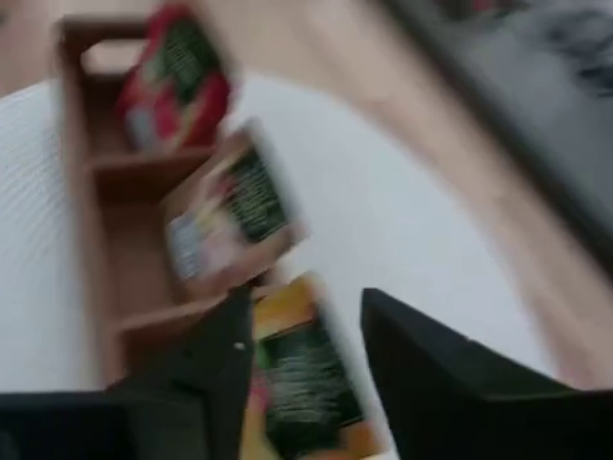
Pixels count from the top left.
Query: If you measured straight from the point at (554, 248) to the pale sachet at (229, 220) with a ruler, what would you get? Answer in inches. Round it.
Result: 10 in
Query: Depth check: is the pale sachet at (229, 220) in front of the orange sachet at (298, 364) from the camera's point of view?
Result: no
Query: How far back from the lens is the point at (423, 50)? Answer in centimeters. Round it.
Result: 41 cm
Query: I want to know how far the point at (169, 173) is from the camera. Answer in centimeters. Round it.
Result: 20 cm
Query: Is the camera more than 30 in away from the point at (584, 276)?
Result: no
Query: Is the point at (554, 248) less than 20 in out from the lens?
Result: yes
